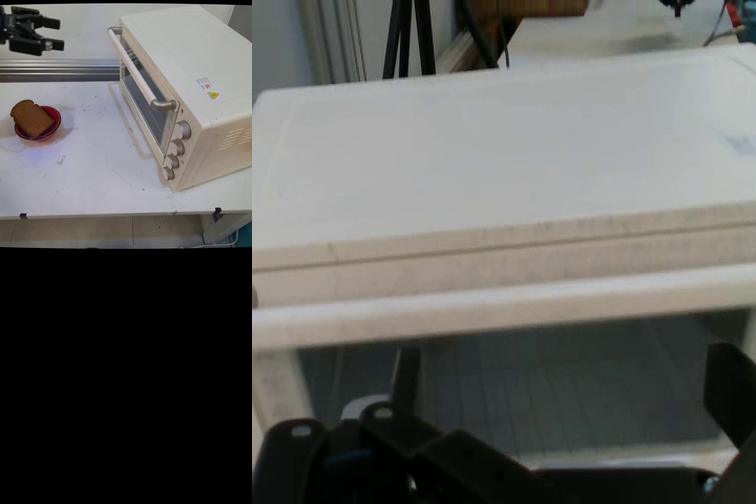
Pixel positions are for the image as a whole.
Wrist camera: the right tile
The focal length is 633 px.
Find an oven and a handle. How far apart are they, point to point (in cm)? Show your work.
Oven: at (508, 159), depth ≈ 46.7 cm
Handle: at (508, 305), depth ≈ 36.1 cm
Gap in the image plane ≈ 9.9 cm
Depth gap = 46.7 − 36.1 = 10.6 cm
Total distance = √(gap in the image plane² + depth gap²) = √(9.9² + 10.6²) = 14.5 cm
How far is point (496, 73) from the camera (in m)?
0.636
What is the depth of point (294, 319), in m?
0.362
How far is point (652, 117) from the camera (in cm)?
50.9
